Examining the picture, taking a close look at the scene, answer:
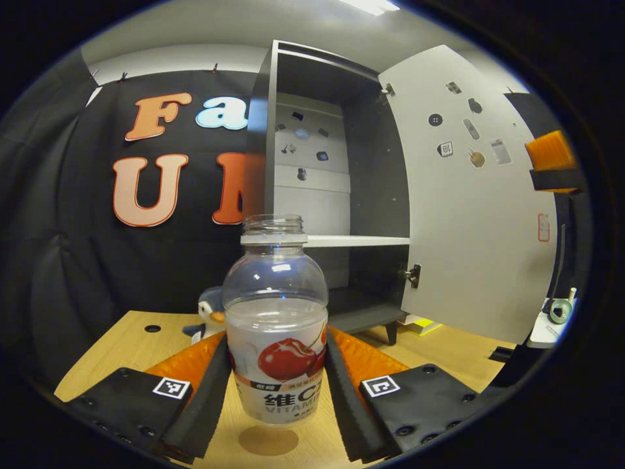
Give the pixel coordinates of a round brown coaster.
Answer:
(267, 440)

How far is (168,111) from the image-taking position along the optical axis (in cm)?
56.9

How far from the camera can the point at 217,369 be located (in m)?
0.080

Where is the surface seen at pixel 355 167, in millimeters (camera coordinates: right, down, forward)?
(154, -261, 675)

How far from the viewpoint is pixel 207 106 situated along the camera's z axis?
652mm

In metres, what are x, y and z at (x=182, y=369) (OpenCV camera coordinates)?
(-0.063, 0.081, 0.070)

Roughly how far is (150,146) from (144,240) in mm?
414

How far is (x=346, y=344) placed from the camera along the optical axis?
0.372 feet

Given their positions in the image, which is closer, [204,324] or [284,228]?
[284,228]

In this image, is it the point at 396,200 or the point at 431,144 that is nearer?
the point at 431,144

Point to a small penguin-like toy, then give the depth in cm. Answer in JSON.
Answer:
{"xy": [211, 311], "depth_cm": 32.6}

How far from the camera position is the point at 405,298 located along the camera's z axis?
1.474ft

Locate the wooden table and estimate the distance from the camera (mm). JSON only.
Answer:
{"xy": [134, 346], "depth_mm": 311}

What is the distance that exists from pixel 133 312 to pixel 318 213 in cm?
78.6

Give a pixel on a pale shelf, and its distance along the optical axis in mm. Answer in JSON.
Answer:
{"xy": [358, 240], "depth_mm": 377}

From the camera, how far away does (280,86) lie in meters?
0.564

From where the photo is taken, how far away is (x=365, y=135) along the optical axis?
2.002 feet

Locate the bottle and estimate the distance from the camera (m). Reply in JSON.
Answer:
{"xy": [277, 319], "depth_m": 0.093}

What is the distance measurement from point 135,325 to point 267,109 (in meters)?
0.760

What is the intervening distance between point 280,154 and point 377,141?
0.310m

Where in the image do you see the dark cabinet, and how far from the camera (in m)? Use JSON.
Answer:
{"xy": [316, 163], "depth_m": 0.649}

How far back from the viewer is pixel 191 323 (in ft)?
1.745
